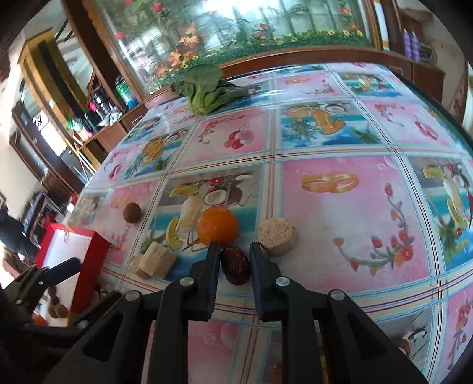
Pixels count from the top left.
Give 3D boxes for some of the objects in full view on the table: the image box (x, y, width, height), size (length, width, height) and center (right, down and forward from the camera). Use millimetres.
1. beige candy block: [139, 242, 38, 37]; [27, 19, 23]; [-65, 59, 136] mm

